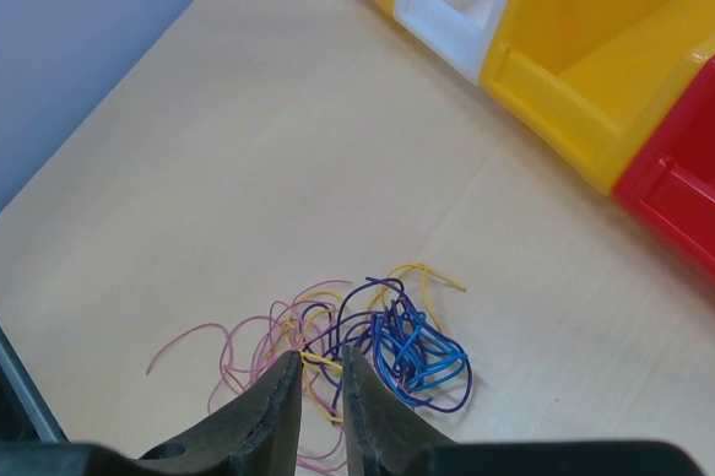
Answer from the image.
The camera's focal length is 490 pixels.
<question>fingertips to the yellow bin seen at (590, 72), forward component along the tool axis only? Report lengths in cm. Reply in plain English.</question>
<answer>Along the gripper's pointing direction, the yellow bin seen at (590, 72) lies ahead of the fingertips by 22.4 cm.</answer>
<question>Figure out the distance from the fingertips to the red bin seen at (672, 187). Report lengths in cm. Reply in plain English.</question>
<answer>The red bin seen at (672, 187) is located 17.5 cm from the end effector's fingertips.</answer>
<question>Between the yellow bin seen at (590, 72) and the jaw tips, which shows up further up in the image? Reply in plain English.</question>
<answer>The yellow bin seen at (590, 72) is further up in the image.</answer>
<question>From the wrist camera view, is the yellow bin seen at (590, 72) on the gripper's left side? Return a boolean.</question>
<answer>false</answer>
